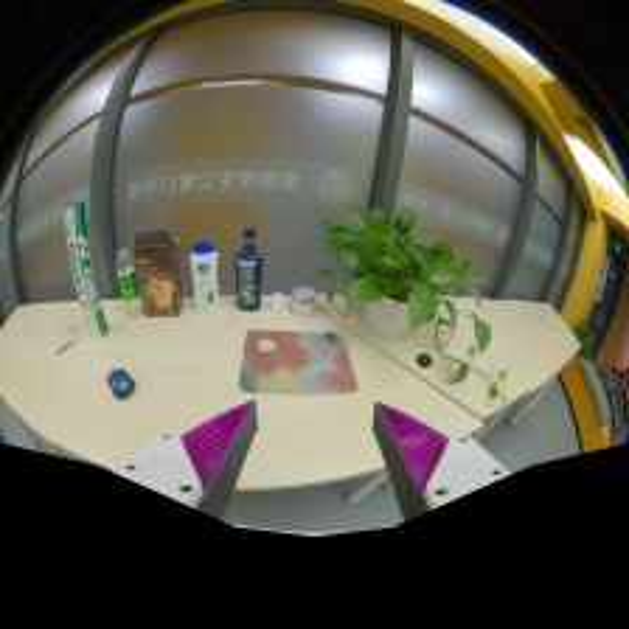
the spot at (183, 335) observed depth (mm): 576
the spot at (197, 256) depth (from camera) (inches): 22.8
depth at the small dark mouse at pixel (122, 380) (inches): 14.7
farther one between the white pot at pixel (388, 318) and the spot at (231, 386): white pot at pixel (388, 318)
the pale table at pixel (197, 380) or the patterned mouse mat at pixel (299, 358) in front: pale table
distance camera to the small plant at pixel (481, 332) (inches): 18.7
